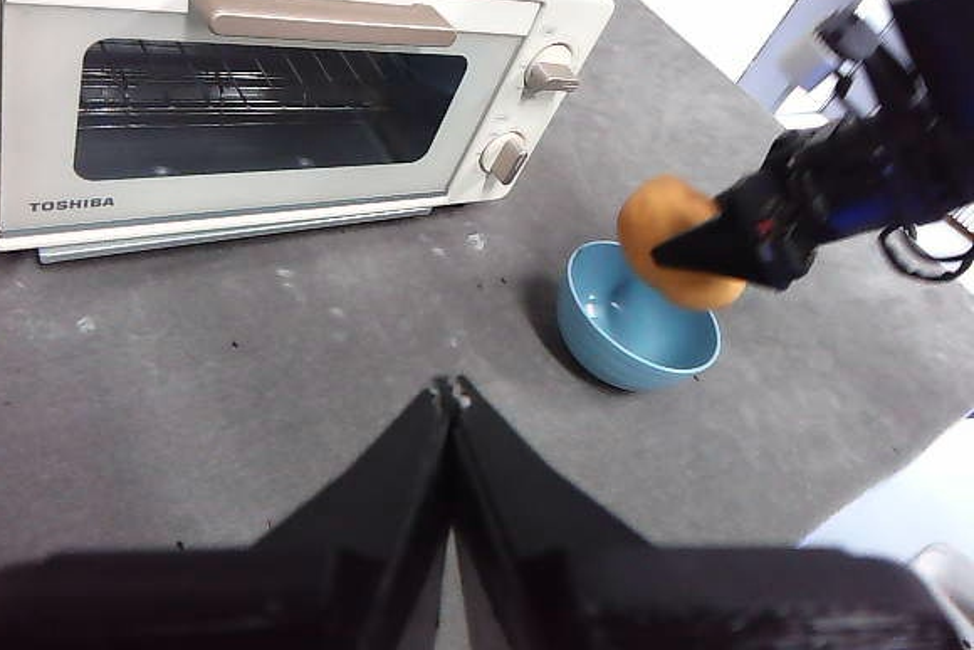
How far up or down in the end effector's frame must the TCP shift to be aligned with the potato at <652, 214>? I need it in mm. 79 down
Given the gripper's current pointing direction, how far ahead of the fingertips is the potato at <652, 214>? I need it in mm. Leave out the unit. 357
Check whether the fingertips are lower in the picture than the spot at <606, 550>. no
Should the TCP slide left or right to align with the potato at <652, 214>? right
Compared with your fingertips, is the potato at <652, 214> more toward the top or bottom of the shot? top
